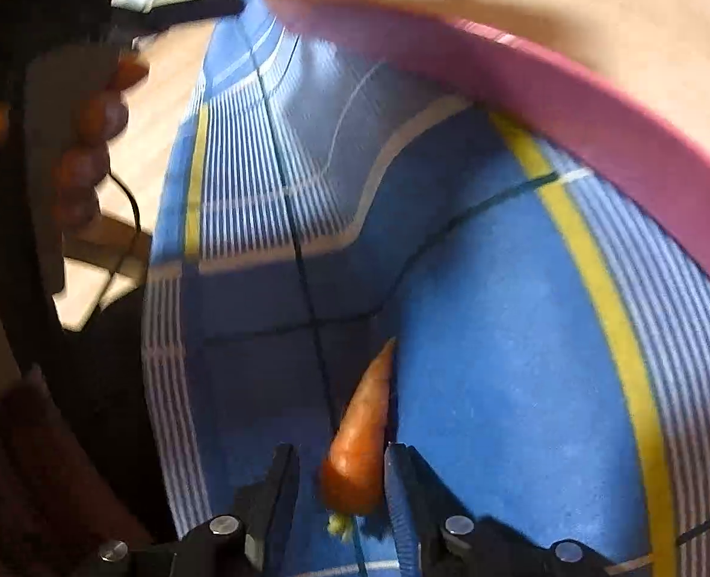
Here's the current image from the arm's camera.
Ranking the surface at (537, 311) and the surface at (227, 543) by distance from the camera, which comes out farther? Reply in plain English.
That's the surface at (537, 311).

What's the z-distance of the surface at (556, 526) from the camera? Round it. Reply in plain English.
About 0.06 meters from the camera.

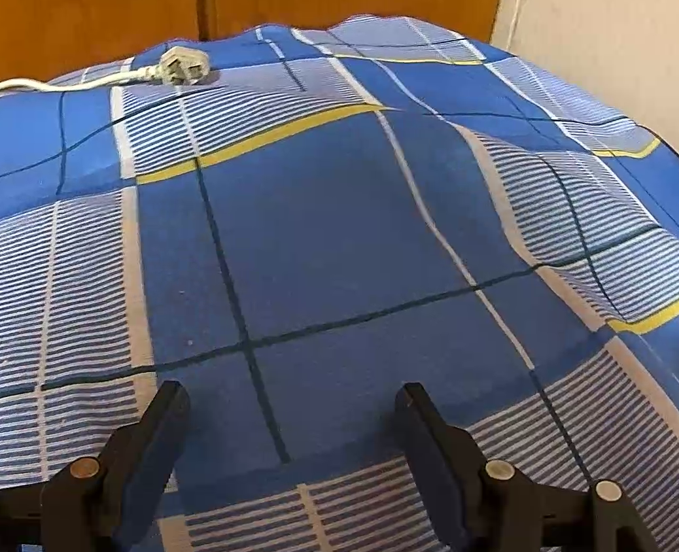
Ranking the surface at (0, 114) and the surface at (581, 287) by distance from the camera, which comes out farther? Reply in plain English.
That's the surface at (0, 114).

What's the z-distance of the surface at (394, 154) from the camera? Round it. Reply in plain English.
About 0.19 meters from the camera.

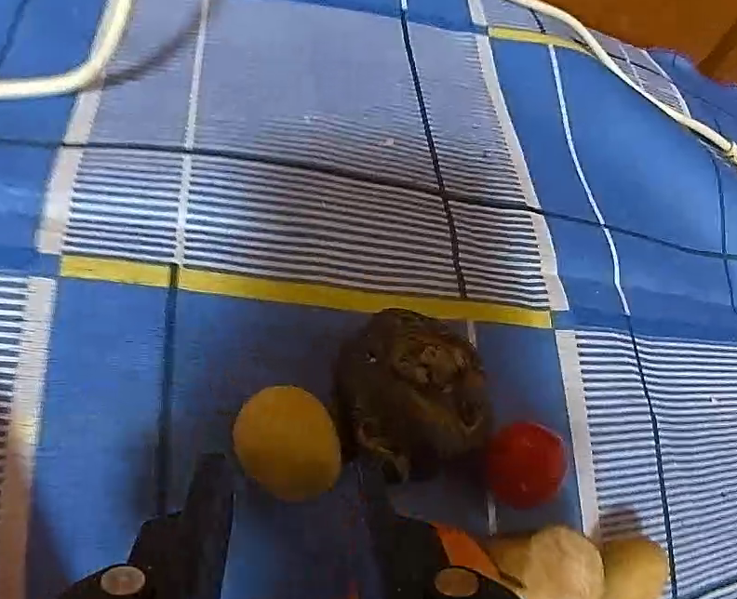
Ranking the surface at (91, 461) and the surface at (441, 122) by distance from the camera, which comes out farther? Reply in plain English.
That's the surface at (441, 122).

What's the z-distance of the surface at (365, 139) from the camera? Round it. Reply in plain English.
About 0.21 meters from the camera.

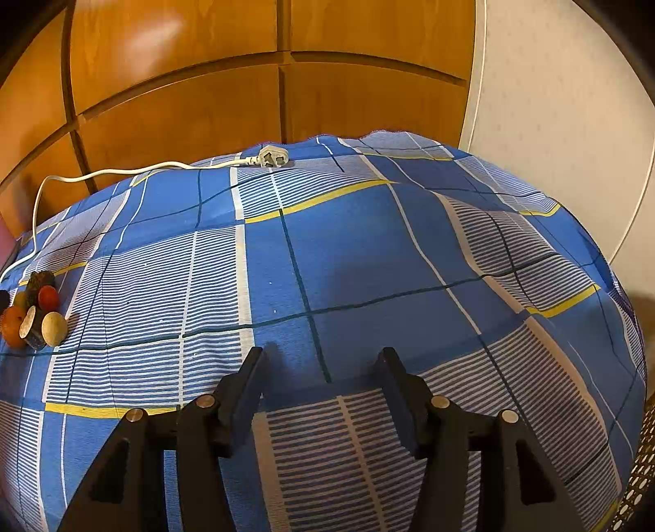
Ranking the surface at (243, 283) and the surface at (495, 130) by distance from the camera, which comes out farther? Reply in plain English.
That's the surface at (495, 130).

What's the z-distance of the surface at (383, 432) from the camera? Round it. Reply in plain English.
About 0.09 meters from the camera.

